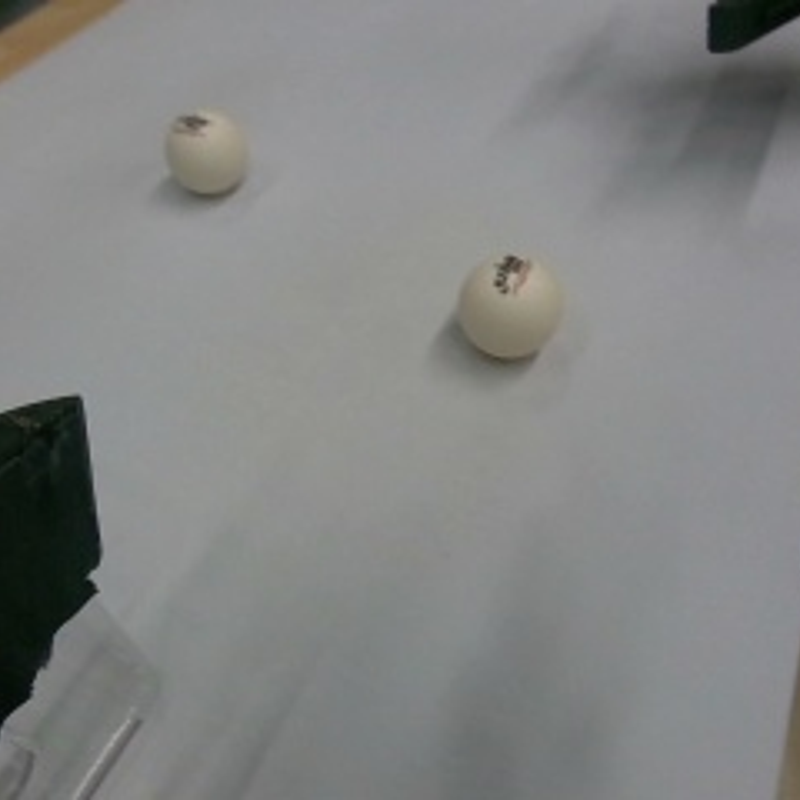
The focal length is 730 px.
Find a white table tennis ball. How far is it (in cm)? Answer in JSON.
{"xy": [515, 301], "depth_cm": 26.5}
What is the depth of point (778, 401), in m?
0.275
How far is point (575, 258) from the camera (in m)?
0.329
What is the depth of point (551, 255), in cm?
33.1
